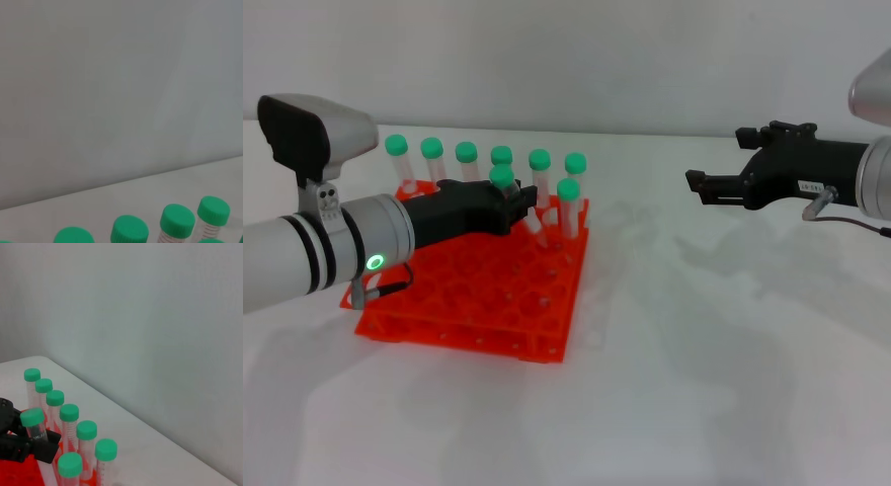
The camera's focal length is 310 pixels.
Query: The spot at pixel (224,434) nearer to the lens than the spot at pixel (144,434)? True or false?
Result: True.
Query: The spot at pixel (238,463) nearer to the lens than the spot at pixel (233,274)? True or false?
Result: False.
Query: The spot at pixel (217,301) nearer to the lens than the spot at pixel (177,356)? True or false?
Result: True.
